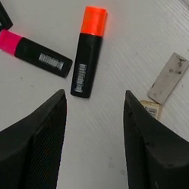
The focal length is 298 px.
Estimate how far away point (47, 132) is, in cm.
9.8
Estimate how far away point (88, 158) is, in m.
0.34
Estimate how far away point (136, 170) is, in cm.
8.1
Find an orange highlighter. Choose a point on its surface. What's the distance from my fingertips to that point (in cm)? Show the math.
Where the fingertips would meet: at (94, 96), depth ≈ 14.9 cm
Orange highlighter: at (89, 54), depth ≈ 34.0 cm
Forward = object depth − fingertip depth = 34.0 − 14.9 = 19.1 cm
Right of the fingertips ≈ -1.3 cm
Down from the fingertips ≈ -2.7 cm
Straight-line distance = √(forward² + right² + down²) = √(19.1² + (-1.3)² + (-2.7)²) = 19.3 cm
